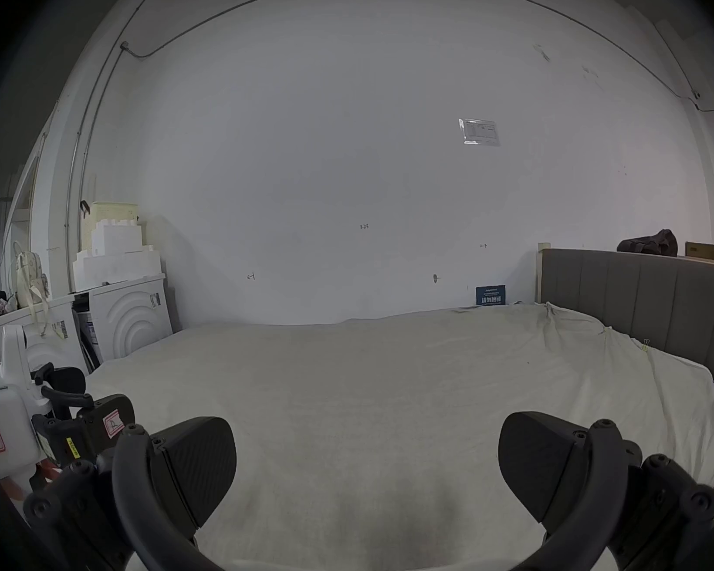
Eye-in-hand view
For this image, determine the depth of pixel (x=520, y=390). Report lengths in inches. 17.6in.
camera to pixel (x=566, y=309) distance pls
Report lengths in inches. Close to 30.0in.
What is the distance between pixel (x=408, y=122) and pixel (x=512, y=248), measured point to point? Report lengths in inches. Around 33.9in, point to point.
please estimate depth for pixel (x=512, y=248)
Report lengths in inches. Estimated at 44.8in.
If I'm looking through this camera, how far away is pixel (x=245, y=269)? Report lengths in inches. 50.5in, roughly.
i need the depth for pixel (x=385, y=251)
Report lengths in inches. Depth: 47.4in.
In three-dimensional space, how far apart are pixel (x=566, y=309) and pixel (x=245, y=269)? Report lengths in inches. I get 61.5in.
